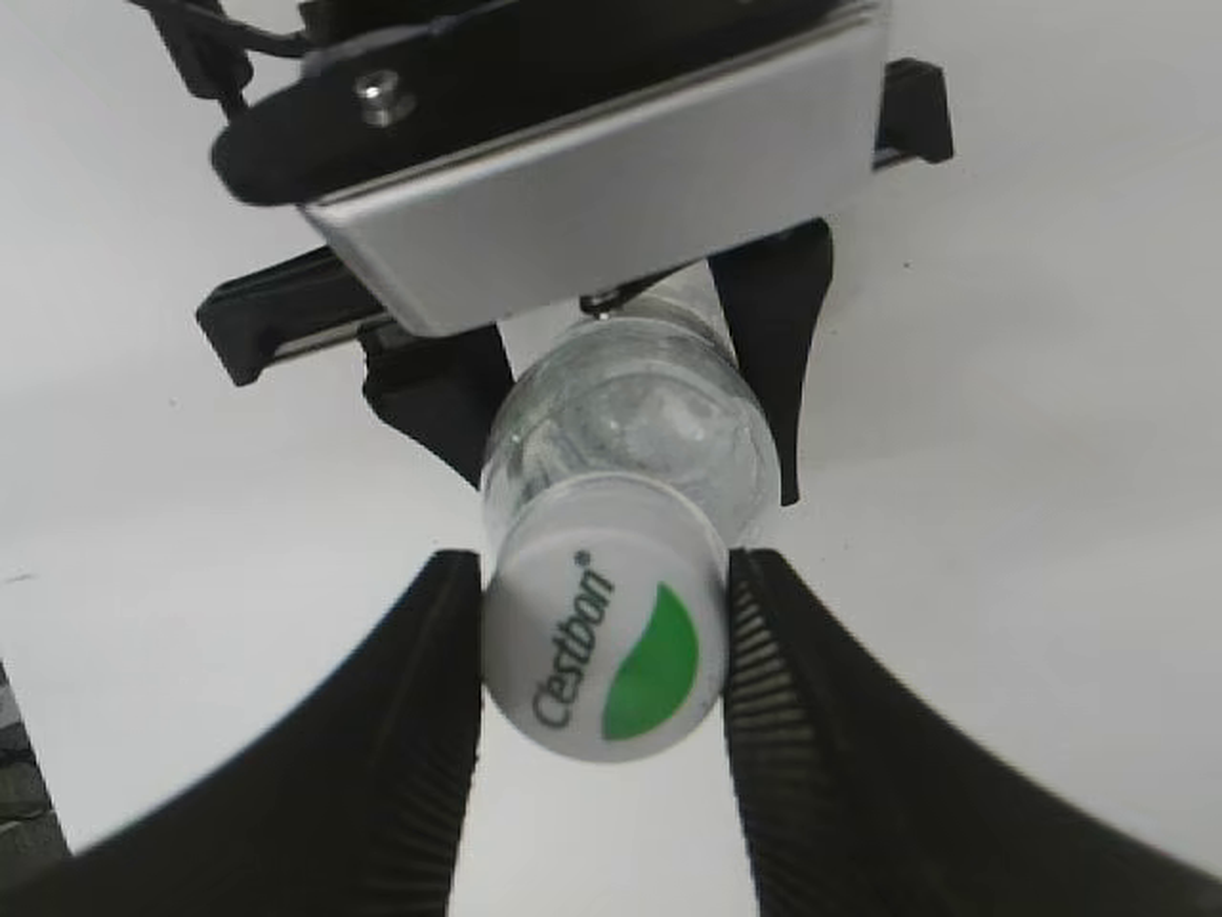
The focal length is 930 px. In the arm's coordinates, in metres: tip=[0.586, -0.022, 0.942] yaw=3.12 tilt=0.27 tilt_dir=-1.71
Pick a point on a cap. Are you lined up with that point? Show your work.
Cap: at (602, 646)
Going straight down, the gripper lands at: (607, 621)
Error right in the picture: about -0.001 m
Error up in the picture: about -0.002 m
Picture right, in the arm's axes = (cos(yaw), sin(yaw)) = (cos(3.12), sin(3.12)) = (-1.000, 0.022)
Picture up, in the arm's axes = (-sin(yaw), cos(yaw)) = (-0.022, -1.000)
Move = error right * picture right + error up * picture up = -0.001 * (-1.000, 0.022) + (-0.002) * (-0.022, -1.000) = (0.001, 0.002) m
Goal = tip + move = (0.586, -0.022) + (0.001, 0.002) = (0.587, -0.020) m
Distance to move = sqrt(0.001^2 + 0.002^2) = 0.002 m
Lined up (within 0.02 m)? 0.002 < 0.02, so yes
